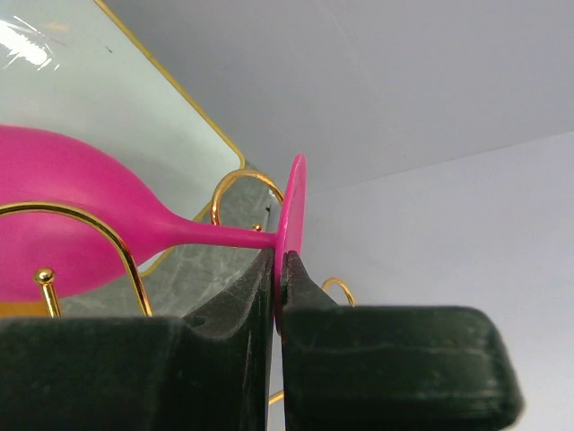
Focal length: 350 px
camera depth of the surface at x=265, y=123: 582 millimetres.
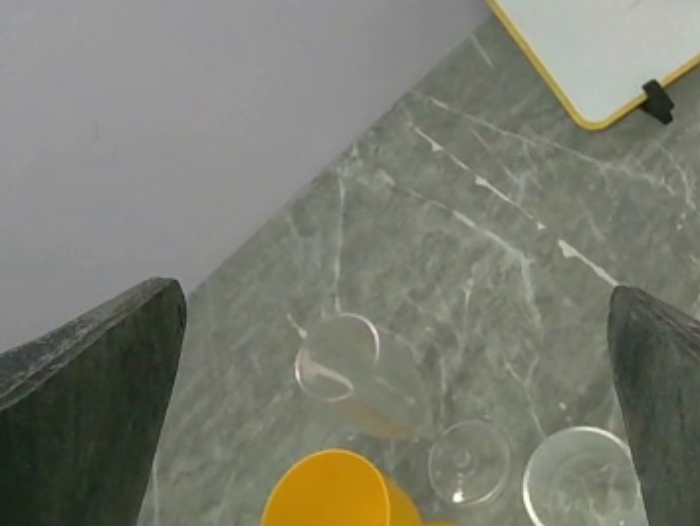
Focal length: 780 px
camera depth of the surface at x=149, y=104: 698 millimetres.
